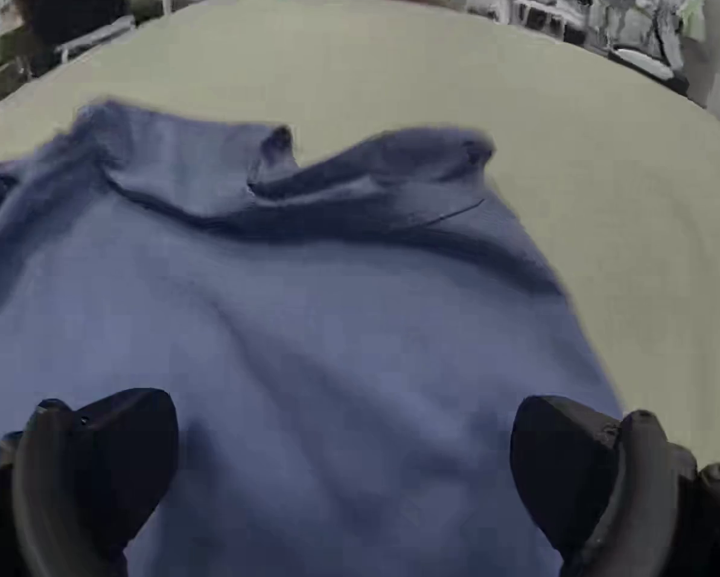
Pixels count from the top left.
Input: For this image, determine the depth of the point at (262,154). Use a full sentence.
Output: Measured from the camera, the point at (262,154) is 175 millimetres away.
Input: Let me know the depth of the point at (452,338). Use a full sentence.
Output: In this image, the depth of the point at (452,338) is roughly 132 millimetres.
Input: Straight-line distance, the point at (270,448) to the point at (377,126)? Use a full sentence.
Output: The segment joining the point at (270,448) and the point at (377,126) has a length of 203 millimetres.
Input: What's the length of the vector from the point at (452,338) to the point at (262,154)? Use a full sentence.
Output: Going straight from the point at (452,338) to the point at (262,154) covers 136 millimetres.
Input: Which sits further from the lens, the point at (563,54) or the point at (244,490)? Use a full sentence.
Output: When the point at (244,490) and the point at (563,54) are compared by camera distance, the farther is the point at (563,54).
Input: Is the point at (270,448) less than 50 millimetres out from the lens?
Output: no
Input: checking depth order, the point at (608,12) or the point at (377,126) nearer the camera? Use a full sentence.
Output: Looking at the point at (608,12) and the point at (377,126), what sits nearer the lens is the point at (377,126).
